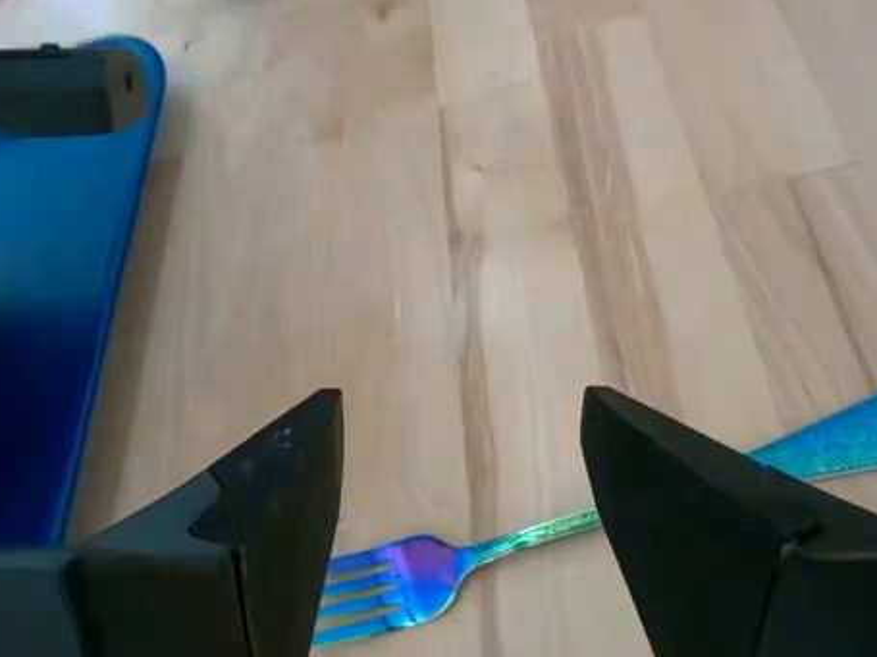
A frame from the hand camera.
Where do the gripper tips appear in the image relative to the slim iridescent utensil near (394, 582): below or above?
above
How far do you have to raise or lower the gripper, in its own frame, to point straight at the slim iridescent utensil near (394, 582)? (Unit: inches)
down by 3.5 in
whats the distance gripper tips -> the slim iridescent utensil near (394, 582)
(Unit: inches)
4.2 in
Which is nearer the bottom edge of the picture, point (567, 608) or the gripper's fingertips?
point (567, 608)
